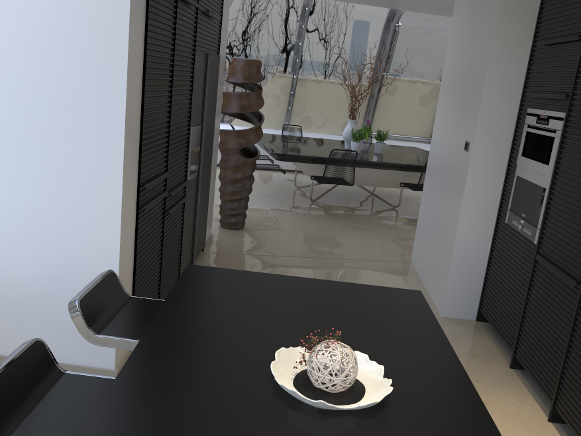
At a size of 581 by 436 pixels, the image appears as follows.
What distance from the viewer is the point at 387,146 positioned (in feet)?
32.7

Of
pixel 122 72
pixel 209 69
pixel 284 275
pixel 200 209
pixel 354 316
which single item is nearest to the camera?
pixel 354 316

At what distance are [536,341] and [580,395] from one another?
1.97 ft

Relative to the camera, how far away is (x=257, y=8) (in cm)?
1004

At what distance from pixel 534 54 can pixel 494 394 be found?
2.31 m

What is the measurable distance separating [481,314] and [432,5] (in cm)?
545

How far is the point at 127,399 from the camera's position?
1.45m

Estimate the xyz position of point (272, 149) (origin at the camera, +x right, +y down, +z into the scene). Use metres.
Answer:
(-0.23, -0.90, 7.71)

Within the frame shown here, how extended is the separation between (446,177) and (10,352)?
354 centimetres

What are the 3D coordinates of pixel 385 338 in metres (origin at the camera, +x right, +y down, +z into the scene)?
(0.32, 0.41, 1.99)

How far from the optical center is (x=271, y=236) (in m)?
6.39

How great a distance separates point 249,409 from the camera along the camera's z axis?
4.82 feet

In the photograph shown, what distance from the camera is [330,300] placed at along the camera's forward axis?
228 centimetres

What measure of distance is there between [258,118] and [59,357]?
12.7 ft

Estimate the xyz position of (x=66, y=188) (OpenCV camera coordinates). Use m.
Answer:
(-1.12, -0.15, 2.93)

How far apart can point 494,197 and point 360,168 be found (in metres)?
3.66

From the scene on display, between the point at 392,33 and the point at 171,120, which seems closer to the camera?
the point at 171,120

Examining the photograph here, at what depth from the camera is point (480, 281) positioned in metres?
4.55

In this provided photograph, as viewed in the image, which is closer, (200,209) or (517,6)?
(517,6)

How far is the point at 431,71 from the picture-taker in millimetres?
11167

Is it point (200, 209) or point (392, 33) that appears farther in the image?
point (392, 33)

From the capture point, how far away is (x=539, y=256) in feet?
11.8

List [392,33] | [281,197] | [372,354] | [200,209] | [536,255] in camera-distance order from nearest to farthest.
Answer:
[372,354]
[536,255]
[200,209]
[281,197]
[392,33]
